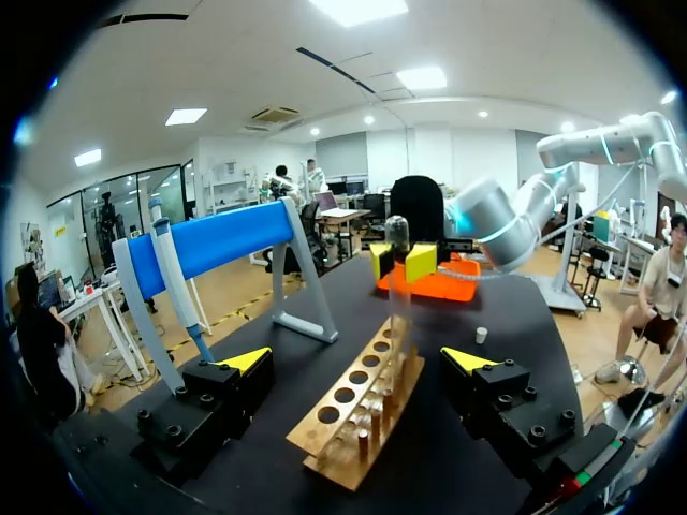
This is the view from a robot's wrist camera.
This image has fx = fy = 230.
What distance is the spot at pixel x=263, y=84 from the camera at in cm? Reply in plain English.
Answer: It's roughly 206 centimeters from the lens.
I need the depth offset of the spot at pixel x=277, y=133 relative to the rack near x=360, y=414, please. Answer in cm. Reply in plain English.
Answer: Something like 395 centimeters.
the depth at the spot at pixel x=449, y=144 in cm? Reply in plain English.
Answer: Depth: 414 centimeters.
What's the z-distance of the spot at pixel x=424, y=87 from the camera in cm? Reply in plain English.
Answer: Its depth is about 252 centimeters.
How far is the spot at pixel x=242, y=442 from where the picture was taken in cm? Reply in plain English.
Answer: Roughly 21 centimeters.
Estimate how far the spot at pixel x=449, y=144 lies from the rack near x=360, y=414 in the physical scene. Answer in cm. Reply in plain English.
Answer: Best guess: 527 centimeters.
